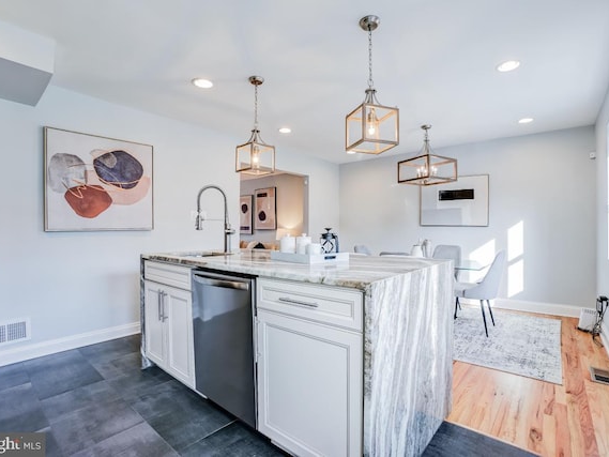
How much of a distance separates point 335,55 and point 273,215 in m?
5.09

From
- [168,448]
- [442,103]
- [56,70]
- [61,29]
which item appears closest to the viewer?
[168,448]

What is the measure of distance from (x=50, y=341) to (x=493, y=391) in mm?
3741

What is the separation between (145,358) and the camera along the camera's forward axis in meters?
2.65

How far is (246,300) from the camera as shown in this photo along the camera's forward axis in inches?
67.4

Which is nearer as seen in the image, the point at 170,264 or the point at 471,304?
the point at 170,264

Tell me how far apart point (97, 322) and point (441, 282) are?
10.8ft

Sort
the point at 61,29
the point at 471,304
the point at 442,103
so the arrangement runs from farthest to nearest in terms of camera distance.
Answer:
1. the point at 471,304
2. the point at 442,103
3. the point at 61,29

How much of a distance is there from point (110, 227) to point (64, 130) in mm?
982

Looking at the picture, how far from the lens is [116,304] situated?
11.3ft

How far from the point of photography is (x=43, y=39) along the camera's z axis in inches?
89.5

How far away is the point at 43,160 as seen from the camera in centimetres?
298

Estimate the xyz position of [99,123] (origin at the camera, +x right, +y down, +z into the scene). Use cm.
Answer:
(-207, -106, 334)

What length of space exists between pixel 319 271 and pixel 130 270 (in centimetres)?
279

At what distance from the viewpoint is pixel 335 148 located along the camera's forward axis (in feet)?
17.2

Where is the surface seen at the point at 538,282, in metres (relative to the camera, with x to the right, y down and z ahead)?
(3.17, 0.72, 4.30)

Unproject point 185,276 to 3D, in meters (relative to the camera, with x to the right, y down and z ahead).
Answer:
(-0.77, 0.31, 2.14)

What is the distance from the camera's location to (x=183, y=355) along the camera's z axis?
2.18 metres

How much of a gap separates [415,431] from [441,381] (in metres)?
0.40

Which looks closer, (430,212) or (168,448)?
(168,448)

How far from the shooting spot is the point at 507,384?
2.35m

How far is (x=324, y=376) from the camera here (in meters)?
1.37
